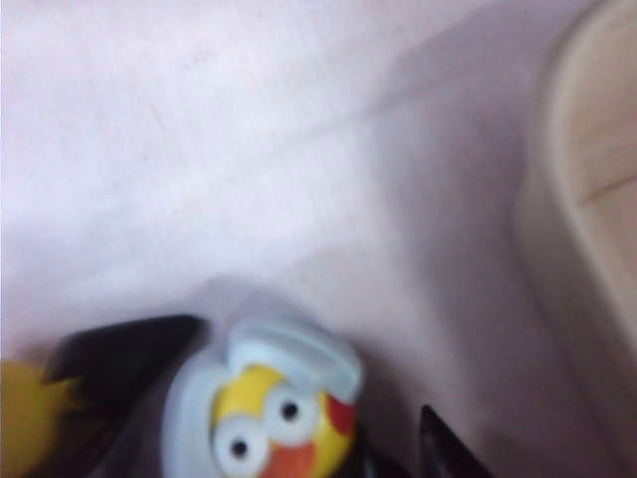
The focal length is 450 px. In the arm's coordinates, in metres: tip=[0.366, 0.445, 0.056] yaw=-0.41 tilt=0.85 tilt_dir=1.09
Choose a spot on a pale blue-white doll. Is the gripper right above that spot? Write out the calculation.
Pale blue-white doll: at (264, 412)
Going straight down, the gripper lands at: (281, 413)
Error right in the image ~ -0.004 m
Error up in the image ~ 0.001 m
Image right, in the arm's axes = (cos(yaw), sin(yaw)) = (cos(-0.41), sin(-0.41)) = (0.917, -0.399)
Image up, in the arm's axes = (-sin(yaw), cos(yaw)) = (0.399, 0.917)
Move = error right * image right + error up * image up = -0.004 * (0.917, -0.399) + 0.001 * (0.399, 0.917) = (-0.003, 0.003) m
Goal = tip + move = (0.366, 0.445) + (-0.003, 0.003) = (0.363, 0.448) m
Length of the move = sqrt((-0.003)**2 + 0.003**2) = 0.004 m
Lined up (within 0.02 m)? 0.004 < 0.02, so yes
